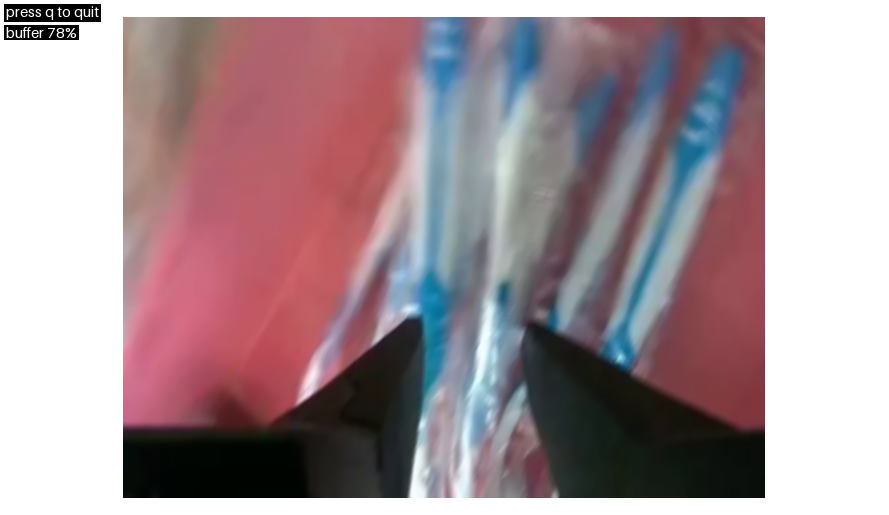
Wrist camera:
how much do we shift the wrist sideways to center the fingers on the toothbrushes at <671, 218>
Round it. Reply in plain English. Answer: It's 5 cm right.
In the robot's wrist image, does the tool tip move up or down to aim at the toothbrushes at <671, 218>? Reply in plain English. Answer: Should be up.
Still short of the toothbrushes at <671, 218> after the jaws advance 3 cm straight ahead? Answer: No
